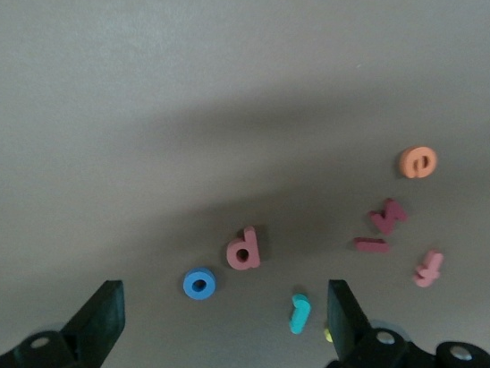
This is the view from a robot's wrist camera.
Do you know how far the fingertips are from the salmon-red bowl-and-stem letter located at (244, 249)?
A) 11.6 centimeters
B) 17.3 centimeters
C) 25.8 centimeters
A
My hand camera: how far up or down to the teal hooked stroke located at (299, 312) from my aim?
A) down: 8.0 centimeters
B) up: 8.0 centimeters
A
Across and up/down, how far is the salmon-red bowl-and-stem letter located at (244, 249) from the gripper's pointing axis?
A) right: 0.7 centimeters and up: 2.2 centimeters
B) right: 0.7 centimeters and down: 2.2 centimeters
B
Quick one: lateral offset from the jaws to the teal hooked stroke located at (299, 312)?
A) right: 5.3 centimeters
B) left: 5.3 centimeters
A
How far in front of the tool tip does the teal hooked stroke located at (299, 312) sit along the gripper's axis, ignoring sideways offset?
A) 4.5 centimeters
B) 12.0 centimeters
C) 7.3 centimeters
B
